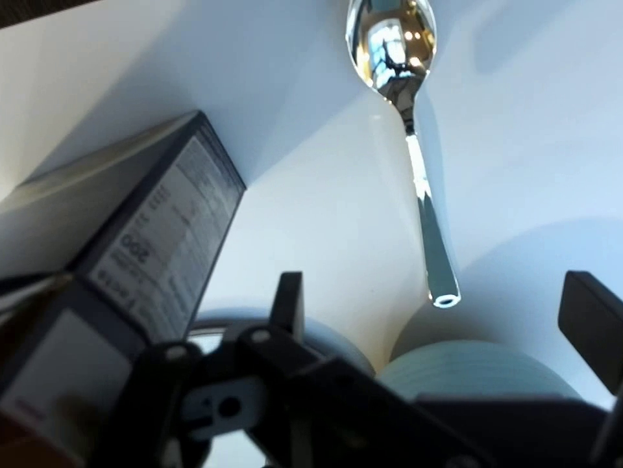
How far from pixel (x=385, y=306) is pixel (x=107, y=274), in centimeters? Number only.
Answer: 18.5
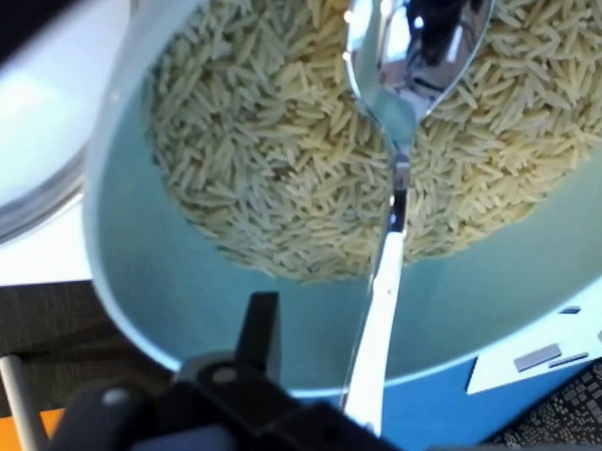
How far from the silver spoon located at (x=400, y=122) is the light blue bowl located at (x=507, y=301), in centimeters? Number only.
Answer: 7.6
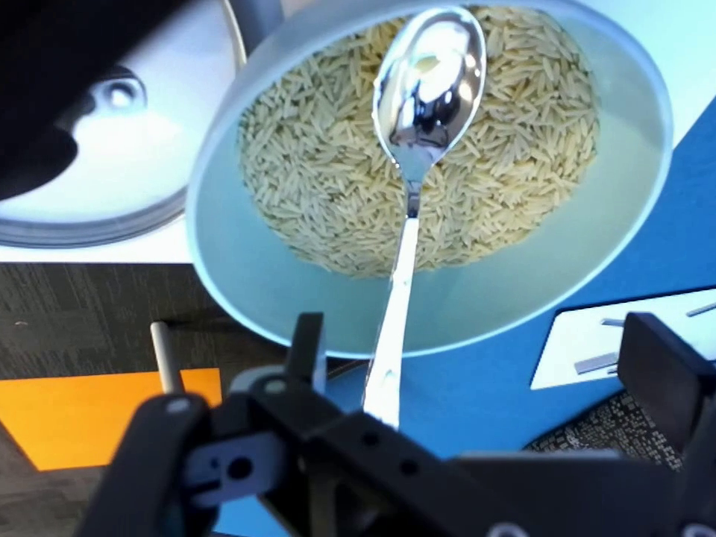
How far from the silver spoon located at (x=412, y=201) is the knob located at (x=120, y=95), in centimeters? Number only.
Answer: 10.2
